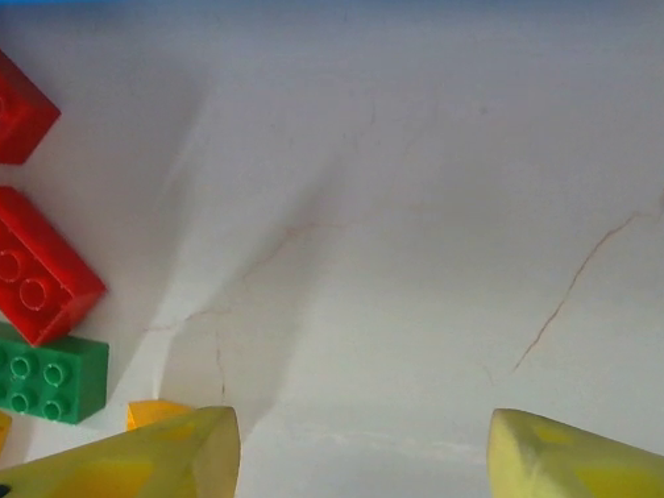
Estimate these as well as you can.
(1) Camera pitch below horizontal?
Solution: 75 deg
